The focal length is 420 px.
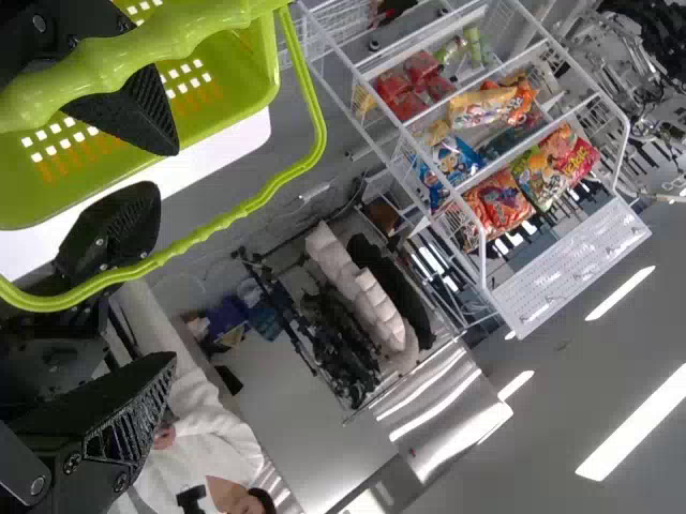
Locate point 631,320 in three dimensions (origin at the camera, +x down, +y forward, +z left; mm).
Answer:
(777, 4769, -3314)

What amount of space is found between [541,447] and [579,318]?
10.010 feet

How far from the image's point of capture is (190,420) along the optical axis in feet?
6.08

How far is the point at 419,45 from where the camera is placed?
1.54 m

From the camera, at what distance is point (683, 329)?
386.2 centimetres

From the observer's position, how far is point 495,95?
1468mm

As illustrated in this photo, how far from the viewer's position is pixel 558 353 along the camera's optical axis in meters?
5.33

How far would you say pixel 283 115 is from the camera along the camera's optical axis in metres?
2.30

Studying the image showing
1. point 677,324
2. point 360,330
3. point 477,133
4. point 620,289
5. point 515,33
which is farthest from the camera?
point 620,289

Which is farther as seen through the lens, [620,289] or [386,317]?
[620,289]

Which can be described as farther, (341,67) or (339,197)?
(339,197)

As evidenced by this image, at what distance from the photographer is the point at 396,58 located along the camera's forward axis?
4.946ft

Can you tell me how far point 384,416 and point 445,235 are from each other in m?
2.47

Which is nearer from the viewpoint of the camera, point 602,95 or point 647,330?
point 602,95

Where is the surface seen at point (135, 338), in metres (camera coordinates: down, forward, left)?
(0.423, 2.053, 1.013)

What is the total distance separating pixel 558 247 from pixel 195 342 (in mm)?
3044

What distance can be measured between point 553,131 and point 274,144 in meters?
1.50

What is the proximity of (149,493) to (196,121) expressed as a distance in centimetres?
209.1

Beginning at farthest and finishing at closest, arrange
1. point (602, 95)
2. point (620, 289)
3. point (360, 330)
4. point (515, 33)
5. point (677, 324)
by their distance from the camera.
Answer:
point (620, 289), point (677, 324), point (360, 330), point (515, 33), point (602, 95)

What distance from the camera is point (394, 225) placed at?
12.704 feet

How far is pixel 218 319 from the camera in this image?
157.09 inches

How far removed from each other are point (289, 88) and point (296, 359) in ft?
10.46

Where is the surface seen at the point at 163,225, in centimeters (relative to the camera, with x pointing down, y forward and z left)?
(-16.2, 247.4, 105.3)
